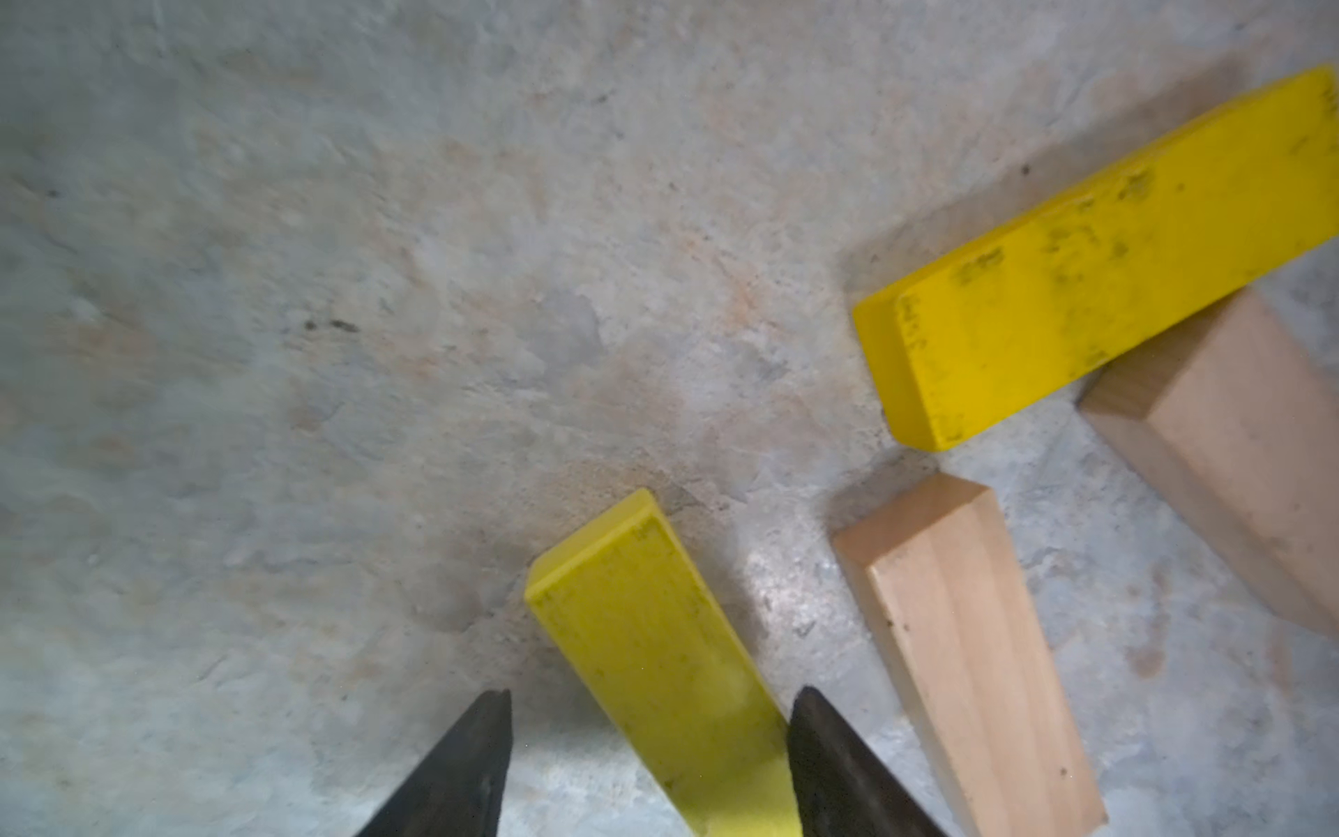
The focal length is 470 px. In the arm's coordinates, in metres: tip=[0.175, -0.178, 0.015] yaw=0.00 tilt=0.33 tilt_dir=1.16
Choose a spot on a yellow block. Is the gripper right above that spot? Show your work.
Yellow block: pixel (1141, 245)
Spot straight below the gripper: (650, 704)
Error right in the picture: about 0.085 m
Error up in the picture: about 0.084 m
Picture right, in the arm's axes = (cos(yaw), sin(yaw)) = (cos(0.00), sin(0.00)) = (1.000, 0.000)
Picture up, in the arm's axes = (-sin(yaw), cos(yaw)) = (0.000, 1.000)
Move = error right * picture right + error up * picture up = 0.085 * (1.000, 0.000) + 0.084 * (0.000, 1.000) = (0.085, 0.084) m
New position = tip + move = (0.175, -0.178) + (0.085, 0.084) = (0.260, -0.094) m
Distance to move = sqrt(0.085^2 + 0.084^2) = 0.120 m
Lined up (within 0.02 m)? 0.120 >= 0.02, so no
